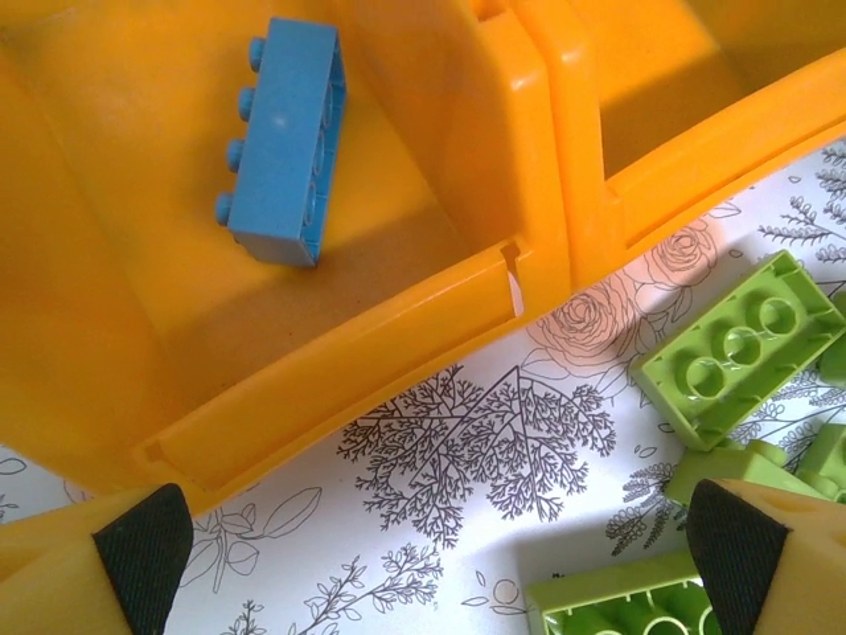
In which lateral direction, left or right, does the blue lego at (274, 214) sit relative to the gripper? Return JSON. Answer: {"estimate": "left"}
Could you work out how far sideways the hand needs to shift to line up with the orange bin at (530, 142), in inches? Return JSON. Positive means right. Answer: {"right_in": 0.8}
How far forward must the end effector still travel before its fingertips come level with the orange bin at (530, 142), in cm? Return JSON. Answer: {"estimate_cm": 4.1}
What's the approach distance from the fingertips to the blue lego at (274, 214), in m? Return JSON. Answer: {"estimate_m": 0.063}
